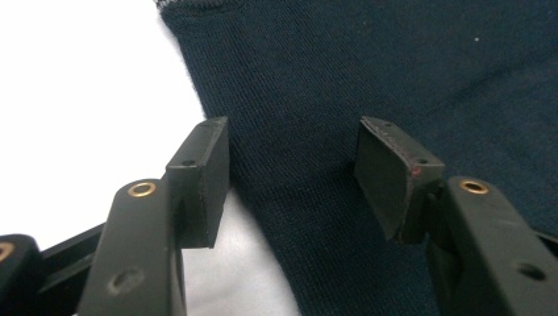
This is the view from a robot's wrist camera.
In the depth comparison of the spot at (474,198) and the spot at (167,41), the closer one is the spot at (474,198).
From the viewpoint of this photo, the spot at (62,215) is 12 centimetres away.
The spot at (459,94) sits 15 centimetres from the camera.
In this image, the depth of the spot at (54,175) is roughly 13 centimetres.
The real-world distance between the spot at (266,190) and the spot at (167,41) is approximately 10 centimetres.
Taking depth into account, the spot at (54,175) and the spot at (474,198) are 16 centimetres apart.
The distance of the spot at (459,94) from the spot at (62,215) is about 20 centimetres.
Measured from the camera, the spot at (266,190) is 12 centimetres away.
